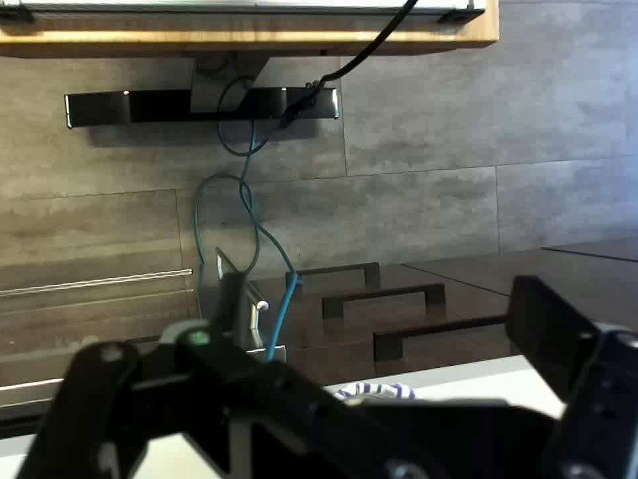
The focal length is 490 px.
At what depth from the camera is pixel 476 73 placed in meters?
1.380

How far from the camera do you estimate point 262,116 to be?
1193 mm

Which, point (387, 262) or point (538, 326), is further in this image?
point (387, 262)

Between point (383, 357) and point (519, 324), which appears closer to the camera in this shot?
point (519, 324)

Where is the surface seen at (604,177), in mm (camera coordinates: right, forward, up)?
(836, 1503, 181)

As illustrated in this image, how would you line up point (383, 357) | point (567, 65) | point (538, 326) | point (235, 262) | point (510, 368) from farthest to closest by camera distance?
point (567, 65) → point (235, 262) → point (383, 357) → point (510, 368) → point (538, 326)

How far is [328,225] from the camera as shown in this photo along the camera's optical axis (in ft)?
4.267

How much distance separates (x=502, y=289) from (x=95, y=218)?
92.0cm

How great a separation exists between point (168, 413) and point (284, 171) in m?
1.171

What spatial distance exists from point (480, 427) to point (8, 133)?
50.85 inches

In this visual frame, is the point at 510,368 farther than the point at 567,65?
No

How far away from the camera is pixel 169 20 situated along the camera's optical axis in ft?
2.089

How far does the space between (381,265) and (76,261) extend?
0.786 m

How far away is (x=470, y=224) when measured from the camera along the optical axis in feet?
4.609

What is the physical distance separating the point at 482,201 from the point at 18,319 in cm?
118.0

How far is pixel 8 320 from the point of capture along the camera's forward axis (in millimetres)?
882

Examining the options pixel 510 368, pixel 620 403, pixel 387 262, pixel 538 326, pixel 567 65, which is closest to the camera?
pixel 620 403

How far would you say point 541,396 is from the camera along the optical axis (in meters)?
0.504

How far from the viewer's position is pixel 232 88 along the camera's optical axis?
102.2 cm

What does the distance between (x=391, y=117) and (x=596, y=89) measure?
25.10 inches

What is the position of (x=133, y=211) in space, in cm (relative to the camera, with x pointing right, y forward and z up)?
(-45.7, 117.4, 6.8)

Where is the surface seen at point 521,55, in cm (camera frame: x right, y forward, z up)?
(56.2, 141.1, 51.4)

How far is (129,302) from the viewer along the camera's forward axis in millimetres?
1041
